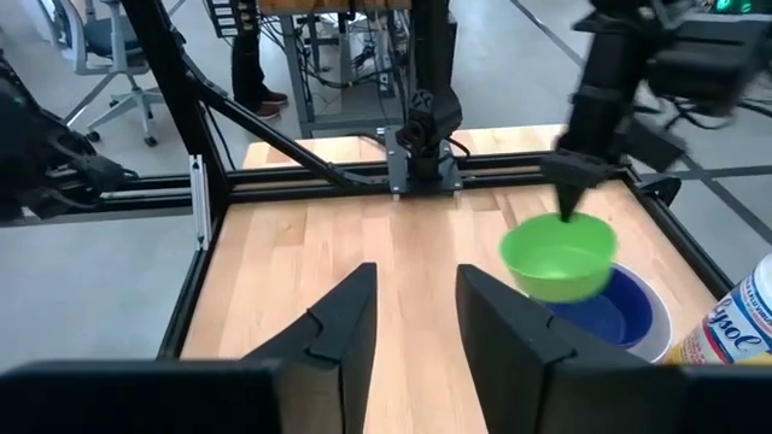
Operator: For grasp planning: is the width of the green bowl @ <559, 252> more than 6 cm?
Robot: Yes
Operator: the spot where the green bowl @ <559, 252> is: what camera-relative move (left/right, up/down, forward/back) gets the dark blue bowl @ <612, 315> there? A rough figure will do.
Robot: Left 8 cm; up 8 cm; back 3 cm
